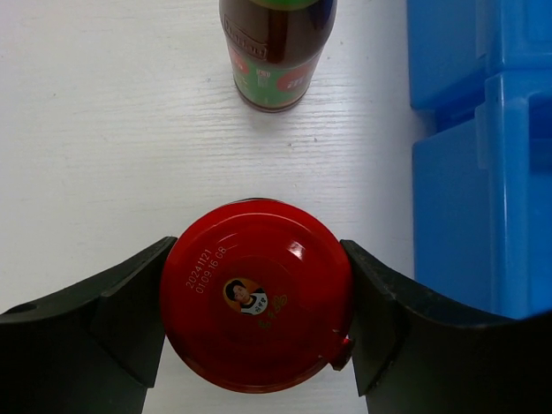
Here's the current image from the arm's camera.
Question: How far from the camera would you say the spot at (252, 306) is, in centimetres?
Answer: 11.1 centimetres.

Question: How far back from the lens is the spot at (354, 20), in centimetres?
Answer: 24.9 centimetres.

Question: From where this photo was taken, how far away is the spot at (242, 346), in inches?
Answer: 4.4 inches.

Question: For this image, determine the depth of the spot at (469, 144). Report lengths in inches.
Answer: 6.9 inches.

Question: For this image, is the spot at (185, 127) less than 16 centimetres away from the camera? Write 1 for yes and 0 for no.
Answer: 0

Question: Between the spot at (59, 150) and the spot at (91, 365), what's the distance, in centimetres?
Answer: 21.2 centimetres.

